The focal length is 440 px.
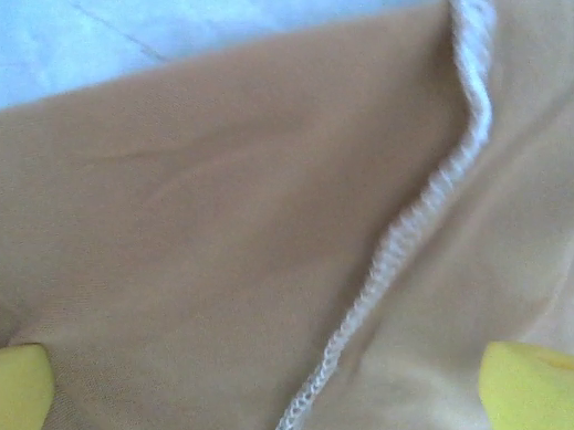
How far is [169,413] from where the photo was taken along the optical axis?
0.10 m

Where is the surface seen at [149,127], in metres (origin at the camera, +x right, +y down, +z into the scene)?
(-0.026, -0.017, 0.081)

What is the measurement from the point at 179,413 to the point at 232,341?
2.2 centimetres

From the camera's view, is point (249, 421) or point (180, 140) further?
point (249, 421)

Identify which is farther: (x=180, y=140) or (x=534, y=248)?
(x=534, y=248)

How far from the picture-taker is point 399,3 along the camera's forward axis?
84 millimetres

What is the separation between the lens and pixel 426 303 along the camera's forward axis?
10.7 centimetres

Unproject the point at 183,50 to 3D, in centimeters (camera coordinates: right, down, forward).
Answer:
(-1.9, -3.1, 7.9)

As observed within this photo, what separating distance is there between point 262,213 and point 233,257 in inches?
0.42

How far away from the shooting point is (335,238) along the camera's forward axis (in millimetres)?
99

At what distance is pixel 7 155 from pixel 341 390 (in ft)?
0.30

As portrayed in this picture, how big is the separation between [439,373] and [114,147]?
0.309ft

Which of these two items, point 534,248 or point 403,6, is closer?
point 403,6

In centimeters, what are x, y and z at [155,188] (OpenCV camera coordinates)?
(-2.6, -0.5, 8.5)

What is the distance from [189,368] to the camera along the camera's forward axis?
9.4cm

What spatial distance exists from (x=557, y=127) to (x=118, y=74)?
96 mm

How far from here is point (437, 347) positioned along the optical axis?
111 millimetres

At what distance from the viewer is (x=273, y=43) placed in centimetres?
8.1

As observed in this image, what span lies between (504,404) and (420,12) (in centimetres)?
7.9

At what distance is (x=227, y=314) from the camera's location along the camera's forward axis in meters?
0.09

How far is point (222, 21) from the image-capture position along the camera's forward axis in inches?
3.08
